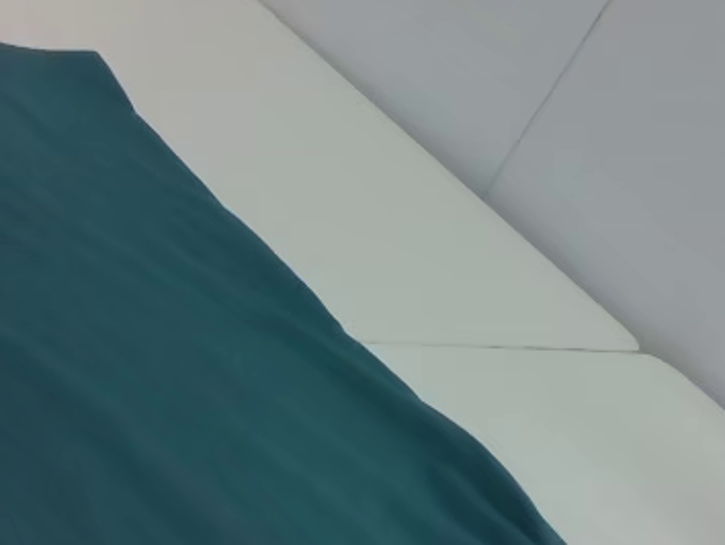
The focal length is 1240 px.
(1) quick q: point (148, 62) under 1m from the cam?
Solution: Yep
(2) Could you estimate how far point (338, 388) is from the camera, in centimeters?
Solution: Maybe 57.3cm.
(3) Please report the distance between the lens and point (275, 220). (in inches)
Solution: Somewhere near 28.3in.
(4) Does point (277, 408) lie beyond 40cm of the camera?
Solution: Yep
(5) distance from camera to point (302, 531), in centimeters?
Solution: Roughly 45.5cm.
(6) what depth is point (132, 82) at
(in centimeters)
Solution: 78.4cm from the camera.
